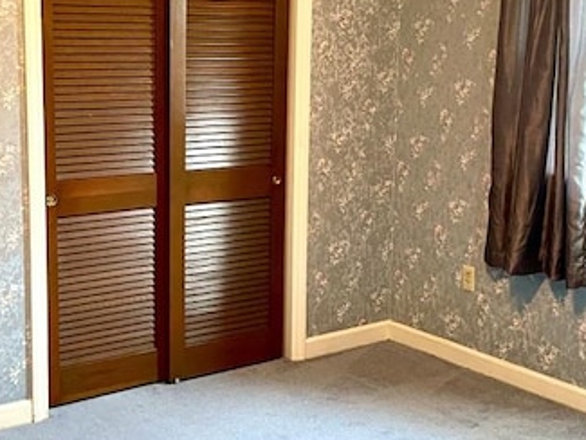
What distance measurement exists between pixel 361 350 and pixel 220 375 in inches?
29.1

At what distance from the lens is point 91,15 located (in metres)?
3.69

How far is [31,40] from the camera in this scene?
350cm

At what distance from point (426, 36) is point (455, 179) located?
66 centimetres

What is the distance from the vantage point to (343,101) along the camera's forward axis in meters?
4.44

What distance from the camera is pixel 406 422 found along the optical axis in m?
3.82

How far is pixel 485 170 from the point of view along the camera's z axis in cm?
422

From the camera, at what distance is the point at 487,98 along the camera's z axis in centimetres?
417

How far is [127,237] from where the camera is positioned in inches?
156

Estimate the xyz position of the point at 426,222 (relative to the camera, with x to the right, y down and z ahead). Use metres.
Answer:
(0.62, 0.01, 4.54)

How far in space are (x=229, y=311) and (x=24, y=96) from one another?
4.52ft

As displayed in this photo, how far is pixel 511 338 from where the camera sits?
167 inches

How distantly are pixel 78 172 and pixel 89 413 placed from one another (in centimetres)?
96

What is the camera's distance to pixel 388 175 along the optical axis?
4667 mm

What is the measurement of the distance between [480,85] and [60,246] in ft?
6.24

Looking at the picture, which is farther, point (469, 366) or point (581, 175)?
point (469, 366)

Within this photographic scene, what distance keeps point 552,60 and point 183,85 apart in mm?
1464

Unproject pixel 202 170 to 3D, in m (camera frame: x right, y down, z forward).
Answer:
(-0.39, -0.21, 4.10)

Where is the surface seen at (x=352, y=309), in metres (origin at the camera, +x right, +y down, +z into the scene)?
(0.28, 0.43, 4.67)

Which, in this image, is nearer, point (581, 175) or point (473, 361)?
point (581, 175)
